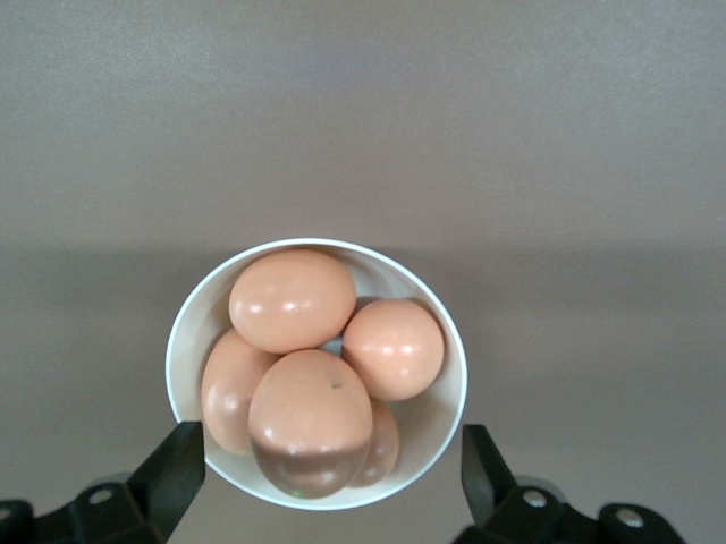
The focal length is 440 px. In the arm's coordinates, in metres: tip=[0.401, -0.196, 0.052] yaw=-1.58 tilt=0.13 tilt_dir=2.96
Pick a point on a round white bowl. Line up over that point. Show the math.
Round white bowl: pixel (447, 391)
Spot straight below the gripper: (336, 433)
Offset right in the image ≈ 0.046 m
Offset up in the image ≈ 0.000 m
Image right, in the arm's axes = (cos(yaw), sin(yaw)) = (cos(-1.58), sin(-1.58)) = (-0.009, -1.000)
Image up, in the arm's axes = (-sin(yaw), cos(yaw)) = (1.000, -0.009)
Move = offset right * image right + offset up * image up = 0.046 * (-0.009, -1.000) + 0.000 * (1.000, -0.009) = (0.000, -0.046) m
Target = tip + move = (0.401, -0.196) + (0.000, -0.046) = (0.401, -0.242) m
Length of the move = sqrt(0.000^2 + (-0.046)^2) = 0.046 m
Lined up already (within 0.02 m)? 0.046 >= 0.02, so no
